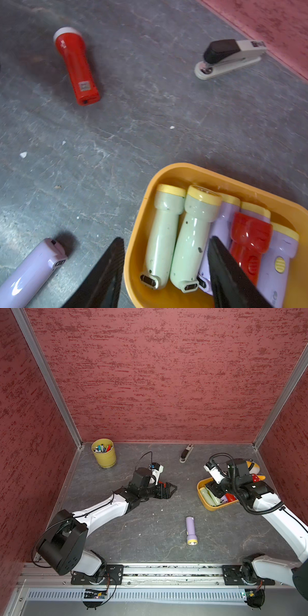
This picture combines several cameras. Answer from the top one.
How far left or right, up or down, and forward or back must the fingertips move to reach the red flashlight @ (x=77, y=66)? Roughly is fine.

left 6 inches, up 3 inches and forward 10 inches

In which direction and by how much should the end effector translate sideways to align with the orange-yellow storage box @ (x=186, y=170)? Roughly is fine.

right 1 inch

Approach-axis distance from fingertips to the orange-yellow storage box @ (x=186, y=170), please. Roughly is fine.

5 inches

